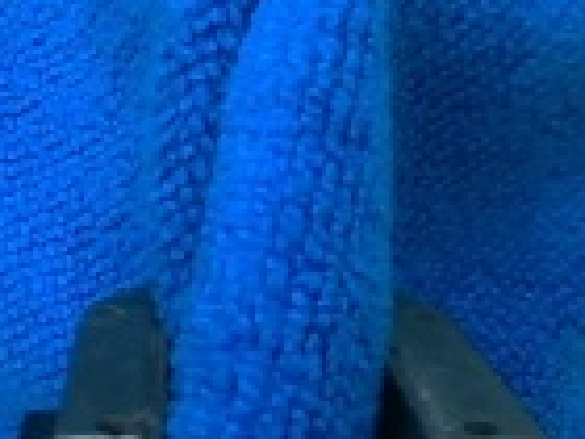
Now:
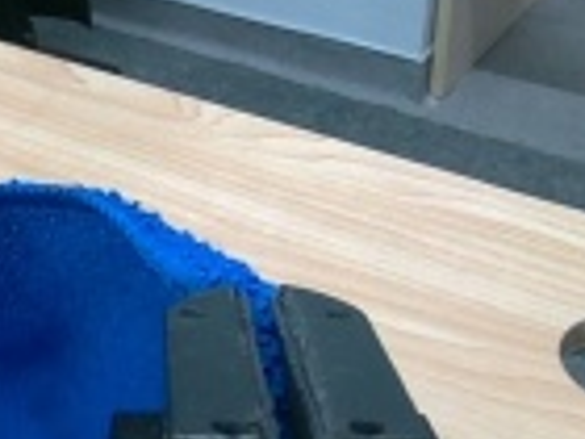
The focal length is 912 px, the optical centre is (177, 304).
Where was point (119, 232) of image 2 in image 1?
moved
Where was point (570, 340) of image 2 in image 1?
out of view
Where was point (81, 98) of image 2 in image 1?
out of view
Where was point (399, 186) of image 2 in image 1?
out of view
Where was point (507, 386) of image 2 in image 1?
out of view
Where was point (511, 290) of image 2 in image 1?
out of view
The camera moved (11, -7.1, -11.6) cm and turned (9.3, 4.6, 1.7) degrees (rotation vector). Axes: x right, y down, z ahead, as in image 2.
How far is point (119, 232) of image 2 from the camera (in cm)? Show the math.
In image 1: it moved, so can't triangulate
Estimated depth ≈ 12.5 cm
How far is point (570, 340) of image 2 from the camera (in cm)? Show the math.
In image 1: out of view, so can't triangulate
Estimated depth ≈ 36.0 cm
